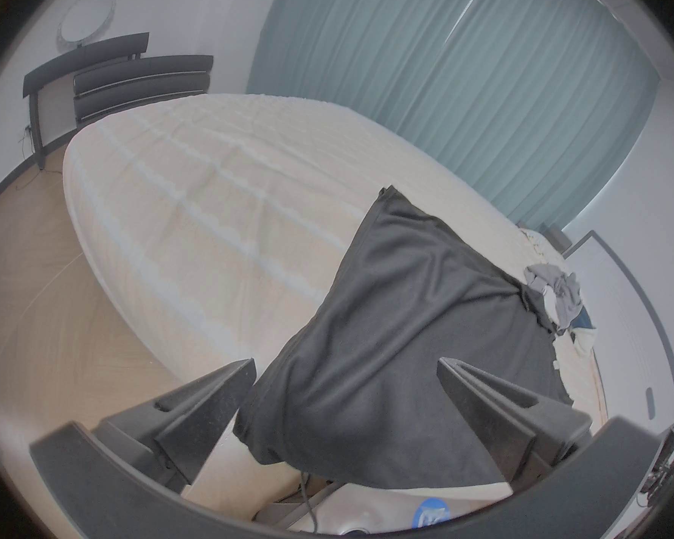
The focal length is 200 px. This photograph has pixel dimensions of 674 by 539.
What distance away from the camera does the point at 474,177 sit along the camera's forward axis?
1251mm

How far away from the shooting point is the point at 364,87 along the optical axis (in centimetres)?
118.9

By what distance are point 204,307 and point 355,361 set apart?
4.97 inches

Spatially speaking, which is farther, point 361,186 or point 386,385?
point 361,186

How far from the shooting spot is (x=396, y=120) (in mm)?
1261

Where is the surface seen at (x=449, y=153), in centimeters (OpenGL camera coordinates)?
(86.6, 89.8, -123.9)

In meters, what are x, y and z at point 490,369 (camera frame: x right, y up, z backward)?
(0.196, -0.130, -0.193)

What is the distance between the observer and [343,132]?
56.2 cm

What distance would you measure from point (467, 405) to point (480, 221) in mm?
746

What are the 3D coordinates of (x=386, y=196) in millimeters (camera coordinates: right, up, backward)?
(84, 125, -319)

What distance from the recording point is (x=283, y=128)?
39.3 cm

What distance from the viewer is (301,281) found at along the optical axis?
0.178 meters

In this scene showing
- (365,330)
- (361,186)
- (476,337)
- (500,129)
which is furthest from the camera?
(500,129)

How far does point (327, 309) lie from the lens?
0.538 ft

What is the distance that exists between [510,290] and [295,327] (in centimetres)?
45.2

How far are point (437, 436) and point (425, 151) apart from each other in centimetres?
172.0

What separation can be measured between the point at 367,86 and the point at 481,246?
157.2cm

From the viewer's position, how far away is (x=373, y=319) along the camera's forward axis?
0.585ft

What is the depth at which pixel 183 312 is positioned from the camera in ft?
0.411

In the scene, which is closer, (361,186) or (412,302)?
(412,302)

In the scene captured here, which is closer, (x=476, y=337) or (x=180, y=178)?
(x=180, y=178)

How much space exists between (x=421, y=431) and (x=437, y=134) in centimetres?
172.4

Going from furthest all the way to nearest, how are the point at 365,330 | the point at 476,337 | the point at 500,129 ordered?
the point at 500,129 > the point at 476,337 > the point at 365,330
